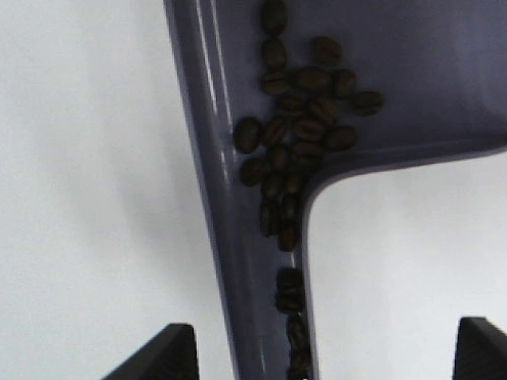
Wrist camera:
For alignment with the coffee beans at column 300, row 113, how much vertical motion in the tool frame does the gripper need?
Up: 4.3 centimeters
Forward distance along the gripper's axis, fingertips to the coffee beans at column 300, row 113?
9.5 centimeters
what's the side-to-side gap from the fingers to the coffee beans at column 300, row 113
Left: 0.7 centimeters
